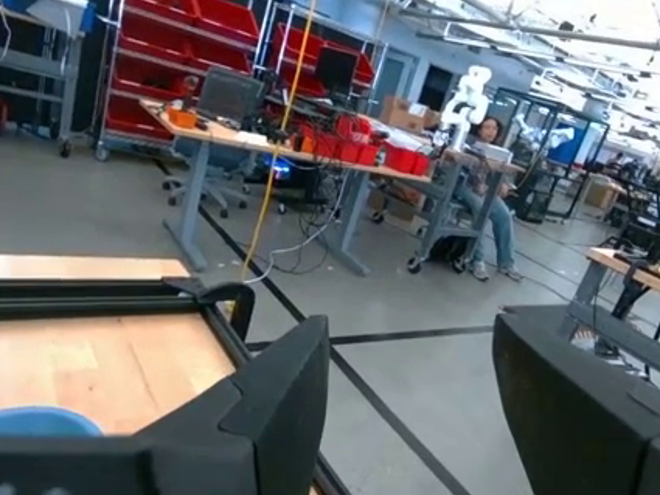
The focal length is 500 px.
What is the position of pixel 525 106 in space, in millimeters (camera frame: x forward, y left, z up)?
(5004, -2005, 1444)

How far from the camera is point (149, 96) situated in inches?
162.73

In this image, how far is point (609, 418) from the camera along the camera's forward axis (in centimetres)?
6.2

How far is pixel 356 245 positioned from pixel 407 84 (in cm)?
235.9

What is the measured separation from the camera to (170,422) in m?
0.063

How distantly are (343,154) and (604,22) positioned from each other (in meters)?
3.468

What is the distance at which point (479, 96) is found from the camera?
3465mm

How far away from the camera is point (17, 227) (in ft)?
8.585

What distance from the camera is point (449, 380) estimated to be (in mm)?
2384

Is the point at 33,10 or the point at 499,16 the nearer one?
the point at 33,10

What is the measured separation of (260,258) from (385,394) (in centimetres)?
132.4

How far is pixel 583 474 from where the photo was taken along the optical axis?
6.8 centimetres

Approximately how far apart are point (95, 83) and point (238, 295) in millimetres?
3896

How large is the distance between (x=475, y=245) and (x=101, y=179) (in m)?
2.796

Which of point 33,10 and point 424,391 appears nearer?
point 424,391

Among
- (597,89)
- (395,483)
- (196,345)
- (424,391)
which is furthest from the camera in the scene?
(597,89)

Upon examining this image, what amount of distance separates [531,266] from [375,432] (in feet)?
11.063

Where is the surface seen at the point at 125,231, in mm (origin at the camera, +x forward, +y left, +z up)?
(2910, 1153, 87)

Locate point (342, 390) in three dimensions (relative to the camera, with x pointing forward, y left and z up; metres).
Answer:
(2.085, -0.055, -0.593)

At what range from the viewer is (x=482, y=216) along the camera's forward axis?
12.479 feet

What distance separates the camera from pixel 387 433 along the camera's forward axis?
1.898 m

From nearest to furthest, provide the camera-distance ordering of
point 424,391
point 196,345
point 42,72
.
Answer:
1. point 196,345
2. point 424,391
3. point 42,72
